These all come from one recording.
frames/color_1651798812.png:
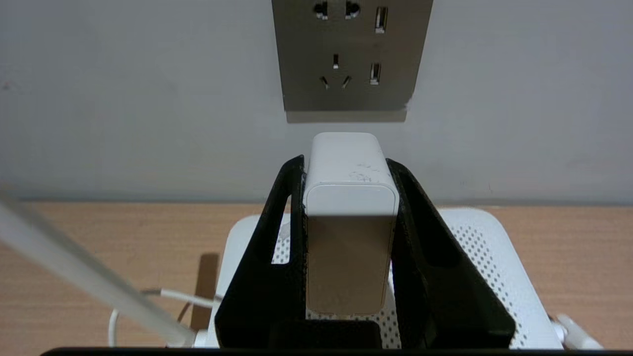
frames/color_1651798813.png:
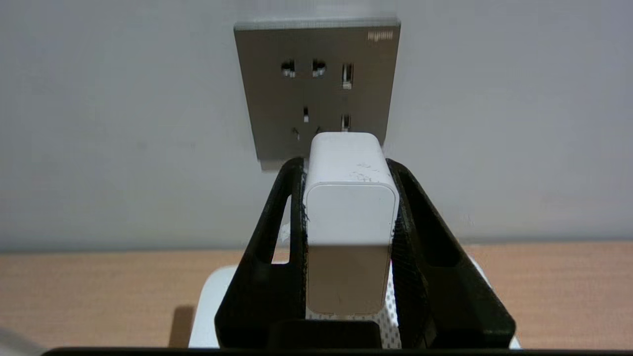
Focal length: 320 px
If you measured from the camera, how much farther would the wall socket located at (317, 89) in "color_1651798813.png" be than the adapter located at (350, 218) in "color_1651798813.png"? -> ~8.8 cm
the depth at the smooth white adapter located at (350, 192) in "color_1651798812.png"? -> ~8.5 cm
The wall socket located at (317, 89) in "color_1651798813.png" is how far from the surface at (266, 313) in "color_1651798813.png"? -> ~13.6 cm
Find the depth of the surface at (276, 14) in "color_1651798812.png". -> ~15.6 cm
